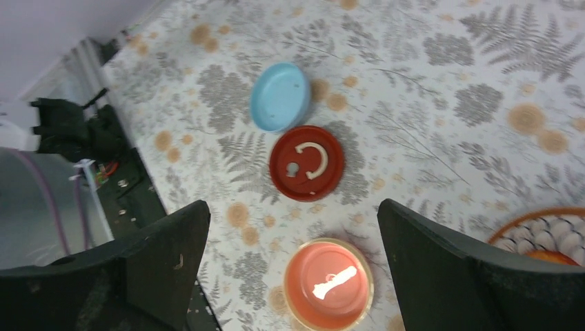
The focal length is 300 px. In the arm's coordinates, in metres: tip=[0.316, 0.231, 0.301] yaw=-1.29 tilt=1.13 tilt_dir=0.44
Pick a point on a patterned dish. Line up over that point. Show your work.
Patterned dish: pixel (547, 230)
Going straight down, the gripper lands at: (363, 226)
Error right in the picture ≈ 0.209 m
Error up in the picture ≈ -0.010 m
Picture right, in the arm's axes = (cos(yaw), sin(yaw)) = (cos(-1.29), sin(-1.29)) = (0.277, -0.961)
Picture up, in the arm's axes = (-sin(yaw), cos(yaw)) = (0.961, 0.277)
Move = error right * picture right + error up * picture up = 0.209 * (0.277, -0.961) + (-0.010) * (0.961, 0.277) = (0.048, -0.204) m
New position = tip + move = (0.316, 0.231) + (0.048, -0.204) = (0.364, 0.027) m
Length of the move = sqrt(0.048^2 + (-0.204)^2) = 0.210 m
Already lined up (within 0.02 m)? 0.210 >= 0.02, so no
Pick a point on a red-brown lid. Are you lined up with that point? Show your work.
Red-brown lid: pixel (305, 165)
Going straight down, the gripper lands at: (363, 226)
Error right in the picture ≈ -0.076 m
Error up in the picture ≈ 0.090 m
Picture right, in the arm's axes = (cos(yaw), sin(yaw)) = (cos(-1.29), sin(-1.29)) = (0.277, -0.961)
Picture up, in the arm's axes = (-sin(yaw), cos(yaw)) = (0.961, 0.277)
Move = error right * picture right + error up * picture up = -0.076 * (0.277, -0.961) + 0.090 * (0.961, 0.277) = (0.065, 0.098) m
New position = tip + move = (0.316, 0.231) + (0.065, 0.098) = (0.381, 0.329) m
Length of the move = sqrt(0.065^2 + 0.098^2) = 0.118 m
Lined up (within 0.02 m)? 0.118 >= 0.02, so no
